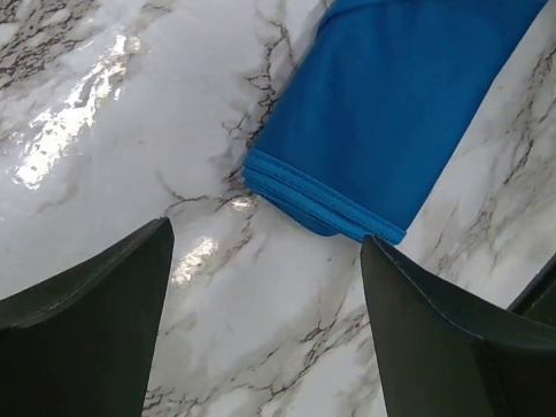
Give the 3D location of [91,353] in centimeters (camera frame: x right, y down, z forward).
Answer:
(-4.0, 3.1, 9.8)

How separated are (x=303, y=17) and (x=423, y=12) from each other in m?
0.057

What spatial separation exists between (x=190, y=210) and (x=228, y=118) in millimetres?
49

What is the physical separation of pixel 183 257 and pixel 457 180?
0.158 meters

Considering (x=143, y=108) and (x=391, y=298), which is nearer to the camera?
(x=391, y=298)

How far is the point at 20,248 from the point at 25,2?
0.357 feet

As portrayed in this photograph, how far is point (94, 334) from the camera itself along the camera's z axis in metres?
0.099

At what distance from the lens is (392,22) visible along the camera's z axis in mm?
205

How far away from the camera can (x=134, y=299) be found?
126 millimetres

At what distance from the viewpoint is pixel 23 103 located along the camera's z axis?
192 mm

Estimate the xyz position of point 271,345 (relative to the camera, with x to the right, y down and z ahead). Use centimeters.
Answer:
(-0.4, 7.7, 25.7)

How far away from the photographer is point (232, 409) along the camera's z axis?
264 mm

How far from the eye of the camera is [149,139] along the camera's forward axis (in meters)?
0.209

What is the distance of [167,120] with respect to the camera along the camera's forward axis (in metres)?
0.208

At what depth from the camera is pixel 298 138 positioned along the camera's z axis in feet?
0.667

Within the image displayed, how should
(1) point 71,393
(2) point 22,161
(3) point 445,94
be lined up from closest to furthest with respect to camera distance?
(1) point 71,393
(2) point 22,161
(3) point 445,94

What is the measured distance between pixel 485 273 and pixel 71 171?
24.2 cm

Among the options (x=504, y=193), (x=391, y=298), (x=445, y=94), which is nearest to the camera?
(x=391, y=298)

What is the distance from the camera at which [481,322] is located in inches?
3.06

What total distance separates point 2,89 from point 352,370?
0.237 meters

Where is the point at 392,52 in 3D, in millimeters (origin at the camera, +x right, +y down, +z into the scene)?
(54, -74, 208)

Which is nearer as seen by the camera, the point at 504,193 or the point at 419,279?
the point at 419,279
